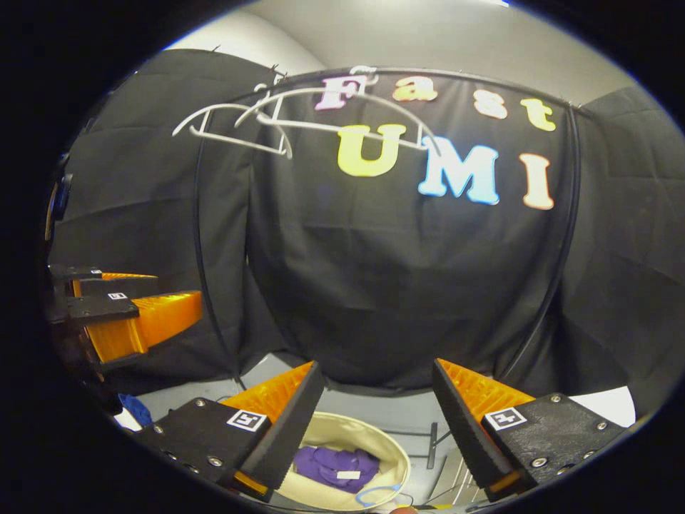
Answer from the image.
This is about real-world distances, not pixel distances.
The spot at (559,164) and the spot at (382,318): distance? Answer in a sentence. -> Measured point to point, the spot at (559,164) and the spot at (382,318) are 120.9 cm apart.
What depth would a depth sensor at the camera report for the spot at (435,345)? Answer in a sentence. -> From the viewpoint of this photo, the spot at (435,345) is 95.8 cm away.
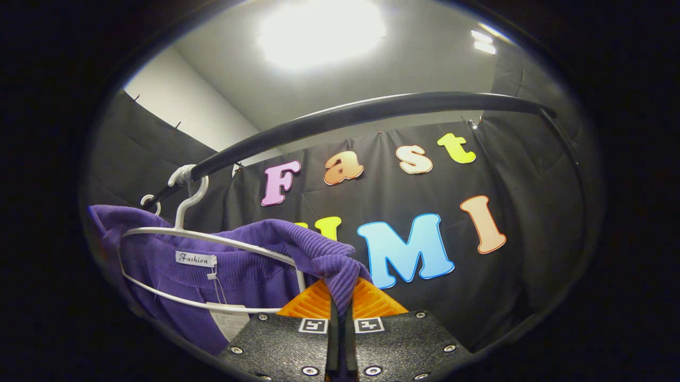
The spot at (345,97) and the rail at (372,109): distance? Answer in a sentence. -> Measured point to point, the spot at (345,97) and the rail at (372,109) are 237.1 cm apart.
What depth would a depth sensor at the camera report for the spot at (353,244)? Answer in a sentence. -> From the viewpoint of this photo, the spot at (353,244) is 67.4 cm away.
